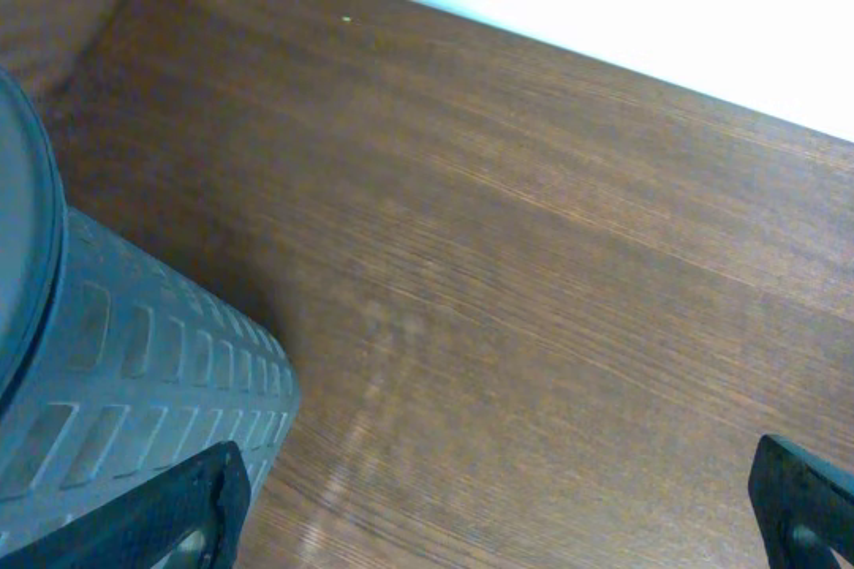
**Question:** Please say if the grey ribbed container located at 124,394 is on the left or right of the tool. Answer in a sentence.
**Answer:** For the grey ribbed container located at 124,394, it's left.

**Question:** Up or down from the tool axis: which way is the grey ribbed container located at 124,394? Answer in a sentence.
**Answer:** In the gripper's frame, the vertical direction toward the grey ribbed container located at 124,394 is down.

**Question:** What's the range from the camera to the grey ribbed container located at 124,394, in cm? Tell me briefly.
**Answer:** Close to 17.6 cm.

